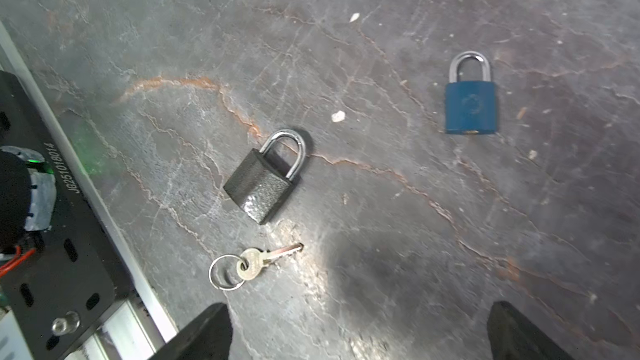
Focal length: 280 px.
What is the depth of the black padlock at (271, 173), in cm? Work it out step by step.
Actual size ≈ 3.2 cm
Edges: (247, 154), (292, 189)
Apparent size = √((292 − 247)² + (189 − 154)²) = 57 px
Distance = focal length × actual size / apparent size = 280 × 3.2 / 57 = 15.7 cm
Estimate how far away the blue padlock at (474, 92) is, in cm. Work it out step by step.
Actual size ≈ 2.5 cm
Edges: (445, 92), (495, 92)
Apparent size = 495 − 445 = 50 px
Distance = focal length × actual size / apparent size = 280 × 2.5 / 50 = 14.0 cm
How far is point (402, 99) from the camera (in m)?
0.160
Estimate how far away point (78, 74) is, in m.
0.205
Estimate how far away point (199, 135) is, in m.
0.181
